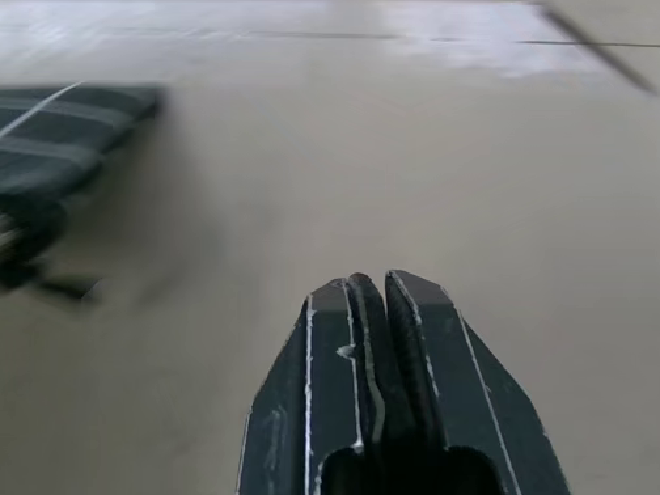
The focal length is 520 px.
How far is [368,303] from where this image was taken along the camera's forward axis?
0.256 feet

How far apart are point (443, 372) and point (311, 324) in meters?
0.019

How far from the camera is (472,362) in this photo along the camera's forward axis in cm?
6.6

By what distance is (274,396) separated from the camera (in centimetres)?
6.3

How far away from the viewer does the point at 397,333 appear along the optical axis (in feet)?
0.240

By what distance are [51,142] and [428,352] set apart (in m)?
0.148

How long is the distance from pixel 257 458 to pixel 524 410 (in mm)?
32

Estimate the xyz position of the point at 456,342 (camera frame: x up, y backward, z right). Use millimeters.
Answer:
(-12, -68, 17)

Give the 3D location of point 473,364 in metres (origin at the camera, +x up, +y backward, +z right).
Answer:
(-0.015, -0.066, 0.018)

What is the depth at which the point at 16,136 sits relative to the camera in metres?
0.159

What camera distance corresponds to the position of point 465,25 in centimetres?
21.9

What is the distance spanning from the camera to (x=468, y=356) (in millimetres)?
67

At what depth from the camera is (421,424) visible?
6.1 cm

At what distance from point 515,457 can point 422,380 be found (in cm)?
1.3

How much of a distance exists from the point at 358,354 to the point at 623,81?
18.9 cm

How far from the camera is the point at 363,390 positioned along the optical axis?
0.203ft

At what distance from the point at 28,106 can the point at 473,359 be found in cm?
18.3

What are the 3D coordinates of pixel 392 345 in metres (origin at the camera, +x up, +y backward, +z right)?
(-0.014, -0.072, 0.009)
